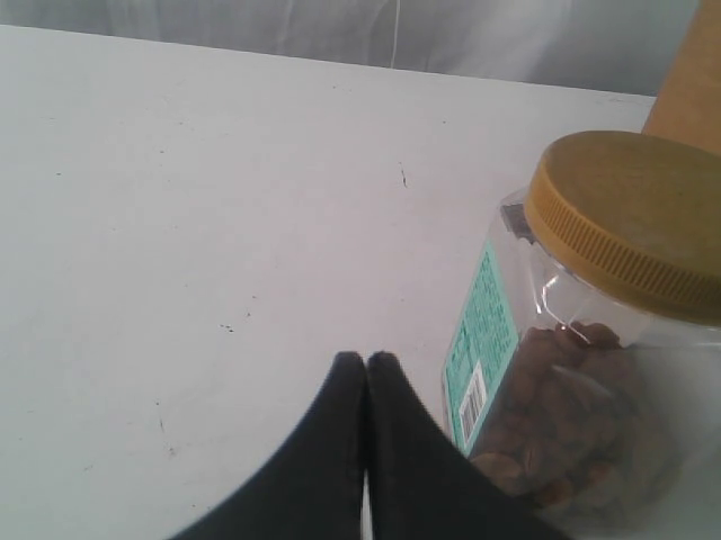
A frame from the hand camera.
TCP lateral offset to the jar @ (586,326)	Right: 7 centimetres.
gripper approach distance the jar @ (586,326)	6 centimetres.
